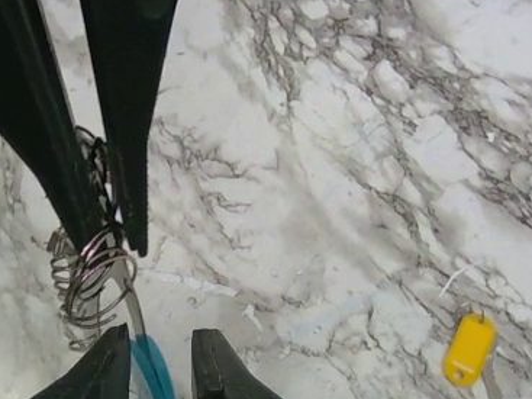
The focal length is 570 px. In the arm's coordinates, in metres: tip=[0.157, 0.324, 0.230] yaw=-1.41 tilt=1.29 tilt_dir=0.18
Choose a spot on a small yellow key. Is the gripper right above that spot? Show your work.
Small yellow key: at (471, 344)
Where the gripper would land: (165, 353)
Offset right in the picture: about 0.178 m
Offset up in the picture: about 0.051 m
Picture right, in the arm's axes = (cos(yaw), sin(yaw)) = (cos(-1.41), sin(-1.41)) = (0.160, -0.987)
Picture up, in the arm's axes = (-sin(yaw), cos(yaw)) = (0.987, 0.160)
Move = offset right * picture right + offset up * picture up = 0.178 * (0.160, -0.987) + 0.051 * (0.987, 0.160) = (0.079, -0.168) m
Target = tip + move = (0.157, 0.324) + (0.079, -0.168) = (0.236, 0.156) m
Length of the move = sqrt(0.079^2 + (-0.168)^2) = 0.186 m
Lined up (within 0.02 m)? 0.186 >= 0.02, so no
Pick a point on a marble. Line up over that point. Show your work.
Marble: at (402, 126)
Where the gripper would land: (165, 353)
Offset right in the picture: about 0.162 m
Offset up in the picture: about 0.216 m
Picture right, in the arm's axes = (cos(yaw), sin(yaw)) = (cos(-1.41), sin(-1.41)) = (0.160, -0.987)
Picture up, in the arm's axes = (-sin(yaw), cos(yaw)) = (0.987, 0.160)
Move = offset right * picture right + offset up * picture up = 0.162 * (0.160, -0.987) + 0.216 * (0.987, 0.160) = (0.239, -0.125) m
Target = tip + move = (0.157, 0.324) + (0.239, -0.125) = (0.396, 0.199) m
Length of the move = sqrt(0.239^2 + (-0.125)^2) = 0.270 m
Lined up before moving (within 0.02 m)? 0.270 >= 0.02, so no
